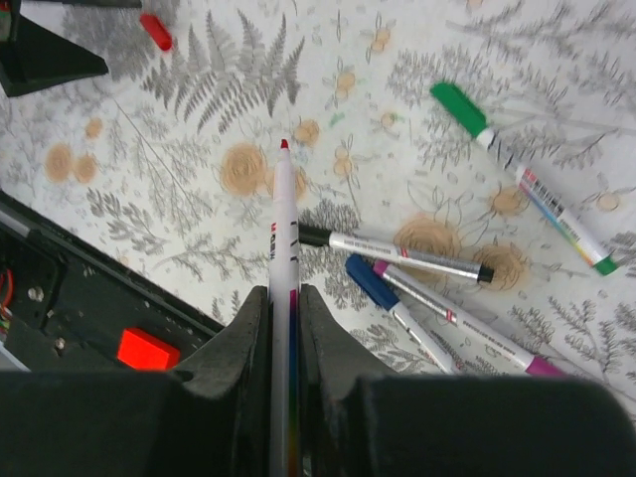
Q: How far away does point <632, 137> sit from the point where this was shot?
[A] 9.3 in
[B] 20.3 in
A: [A]
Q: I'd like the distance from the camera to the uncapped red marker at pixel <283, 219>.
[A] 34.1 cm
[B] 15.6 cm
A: [B]
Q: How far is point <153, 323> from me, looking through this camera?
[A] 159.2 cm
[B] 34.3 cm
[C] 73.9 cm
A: [B]
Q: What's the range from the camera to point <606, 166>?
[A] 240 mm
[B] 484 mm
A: [A]
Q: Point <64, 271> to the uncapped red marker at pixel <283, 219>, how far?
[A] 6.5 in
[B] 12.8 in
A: [B]
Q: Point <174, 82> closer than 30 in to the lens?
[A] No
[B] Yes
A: [B]
